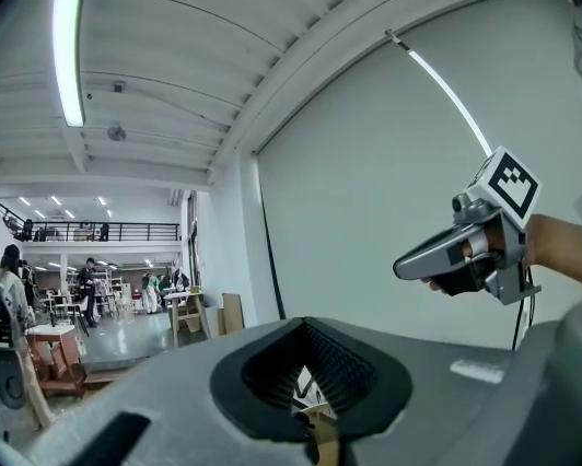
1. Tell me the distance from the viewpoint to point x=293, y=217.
About 139.3 centimetres.
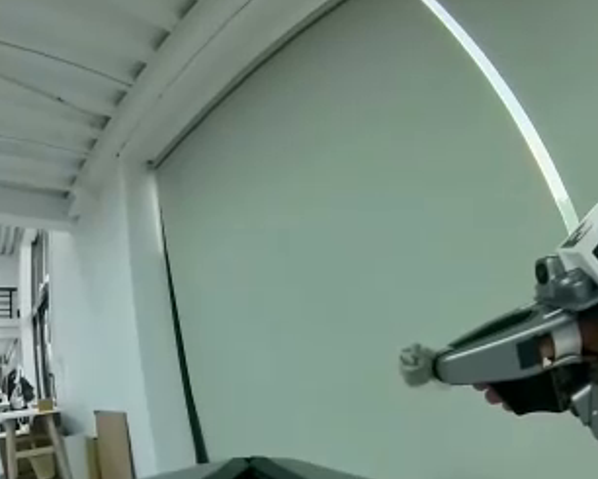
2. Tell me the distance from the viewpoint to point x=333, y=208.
About 111.5 centimetres.
